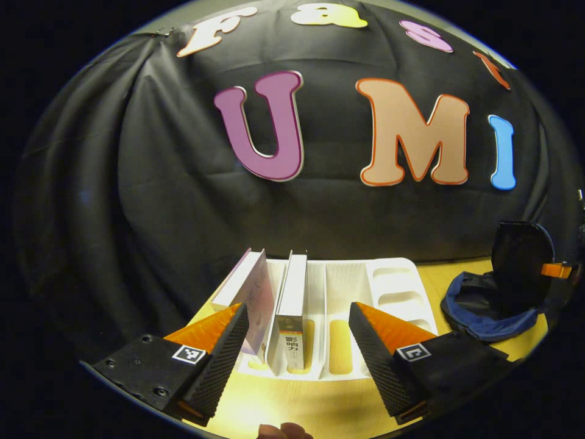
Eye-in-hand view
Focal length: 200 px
> Distance from camera to the surface at (x=298, y=186) minus distance to the surface at (x=379, y=154): what is it (mm)? Digits only.
99
> How far does the surface at (x=294, y=179) lie from the point of view of this shot (mm)? Digits only.
508
> Which of the two, the surface at (x=287, y=319) or the surface at (x=209, y=289), is further from the camera?
surface at (x=209, y=289)
> How distant is the surface at (x=263, y=237) from the surface at (x=298, y=186) (mm)? Digits only.
233
